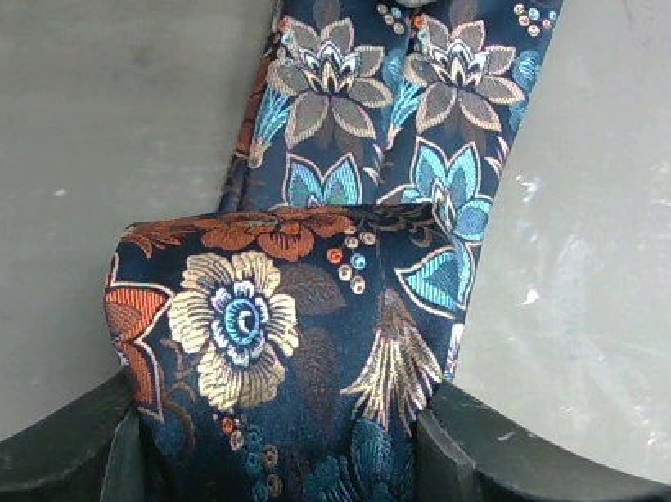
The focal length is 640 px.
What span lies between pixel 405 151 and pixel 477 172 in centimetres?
2.0

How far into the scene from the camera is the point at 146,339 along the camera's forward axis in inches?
3.94

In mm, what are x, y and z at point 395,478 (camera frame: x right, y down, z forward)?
(9, 36, 101)

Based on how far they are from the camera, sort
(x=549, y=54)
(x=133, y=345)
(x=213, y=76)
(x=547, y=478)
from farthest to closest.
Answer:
(x=549, y=54) > (x=213, y=76) > (x=133, y=345) > (x=547, y=478)

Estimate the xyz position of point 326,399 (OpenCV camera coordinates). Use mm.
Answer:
(-2, 24, 101)

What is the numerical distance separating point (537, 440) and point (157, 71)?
0.395ft

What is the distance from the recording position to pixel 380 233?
0.359 ft

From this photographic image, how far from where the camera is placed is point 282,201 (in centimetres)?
15.1

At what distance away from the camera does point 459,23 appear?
0.544ft

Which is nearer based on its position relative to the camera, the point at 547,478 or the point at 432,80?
the point at 547,478

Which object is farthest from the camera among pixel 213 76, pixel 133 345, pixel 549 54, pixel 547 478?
pixel 549 54

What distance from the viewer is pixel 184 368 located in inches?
3.95

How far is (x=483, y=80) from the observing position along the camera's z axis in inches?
6.56

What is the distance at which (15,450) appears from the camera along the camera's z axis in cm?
7.6

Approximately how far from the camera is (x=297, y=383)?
0.10 m

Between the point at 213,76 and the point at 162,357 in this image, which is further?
the point at 213,76

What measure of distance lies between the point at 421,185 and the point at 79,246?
83mm

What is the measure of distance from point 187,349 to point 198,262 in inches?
0.56

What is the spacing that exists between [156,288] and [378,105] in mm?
80

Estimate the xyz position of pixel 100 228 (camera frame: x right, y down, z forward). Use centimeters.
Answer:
(-5.6, -0.5, 14.8)

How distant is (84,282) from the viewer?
0.14m

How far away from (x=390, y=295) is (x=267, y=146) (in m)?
0.06

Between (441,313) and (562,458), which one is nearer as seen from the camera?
(562,458)
